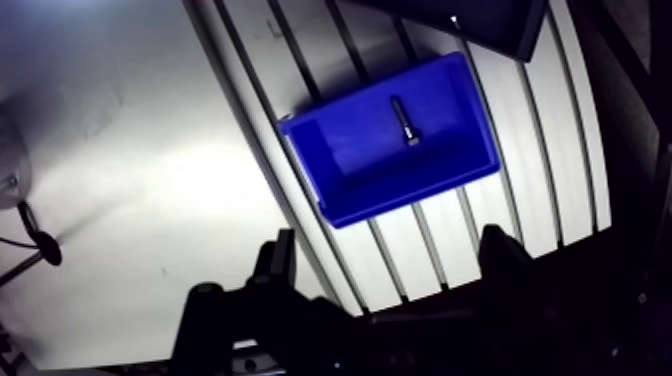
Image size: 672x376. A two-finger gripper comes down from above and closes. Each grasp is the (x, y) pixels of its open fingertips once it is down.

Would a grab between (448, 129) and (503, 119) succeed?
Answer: Yes

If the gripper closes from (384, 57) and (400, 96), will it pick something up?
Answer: Yes

